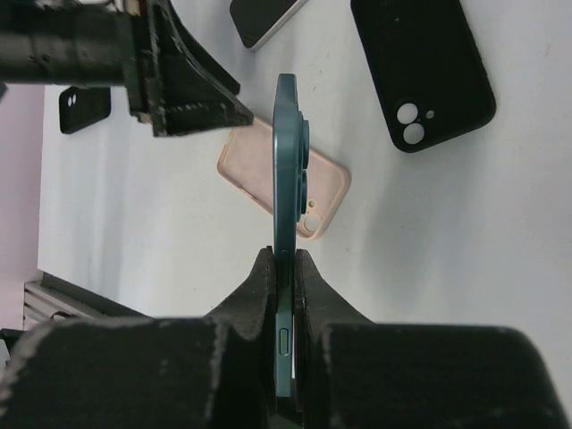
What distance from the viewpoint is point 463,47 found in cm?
25.3

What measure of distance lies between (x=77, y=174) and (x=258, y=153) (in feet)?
1.34

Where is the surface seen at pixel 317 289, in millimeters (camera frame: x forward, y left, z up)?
(98, -8, -20)

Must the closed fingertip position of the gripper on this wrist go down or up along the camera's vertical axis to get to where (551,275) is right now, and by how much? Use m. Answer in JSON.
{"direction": "down", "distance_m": 0.022}

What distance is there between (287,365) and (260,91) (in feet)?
1.01

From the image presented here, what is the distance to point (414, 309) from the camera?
0.28 metres

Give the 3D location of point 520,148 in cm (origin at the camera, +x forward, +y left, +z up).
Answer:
(23.7, -15.8, 4.7)

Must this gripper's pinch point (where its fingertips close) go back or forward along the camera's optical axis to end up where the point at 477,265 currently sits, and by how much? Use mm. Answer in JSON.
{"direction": "forward", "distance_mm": 102}

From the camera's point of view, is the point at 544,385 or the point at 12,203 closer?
the point at 544,385

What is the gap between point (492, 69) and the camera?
24.6 centimetres

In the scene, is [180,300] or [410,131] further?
[180,300]

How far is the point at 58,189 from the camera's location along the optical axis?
25.29 inches

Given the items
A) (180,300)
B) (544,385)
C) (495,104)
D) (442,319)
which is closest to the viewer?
(544,385)

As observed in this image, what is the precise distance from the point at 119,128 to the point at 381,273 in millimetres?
445

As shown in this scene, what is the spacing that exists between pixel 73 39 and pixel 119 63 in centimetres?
3.1

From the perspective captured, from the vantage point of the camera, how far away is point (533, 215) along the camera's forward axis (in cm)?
23.3

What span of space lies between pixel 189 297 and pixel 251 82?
0.26 metres

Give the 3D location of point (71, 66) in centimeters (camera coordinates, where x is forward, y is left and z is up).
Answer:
(25.4, 16.0, 11.0)

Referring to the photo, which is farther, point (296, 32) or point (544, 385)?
point (296, 32)

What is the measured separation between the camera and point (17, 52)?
0.24 m

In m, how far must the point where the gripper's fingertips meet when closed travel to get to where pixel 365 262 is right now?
0.17

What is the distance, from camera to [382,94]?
289mm

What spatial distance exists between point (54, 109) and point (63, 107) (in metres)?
0.05

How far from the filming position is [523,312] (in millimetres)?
236

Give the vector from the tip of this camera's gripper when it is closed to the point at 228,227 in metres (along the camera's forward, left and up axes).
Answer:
(0.245, 0.068, 0.005)

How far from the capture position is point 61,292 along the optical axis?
25.60 inches

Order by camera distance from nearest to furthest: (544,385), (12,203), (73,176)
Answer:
(544,385) → (73,176) → (12,203)
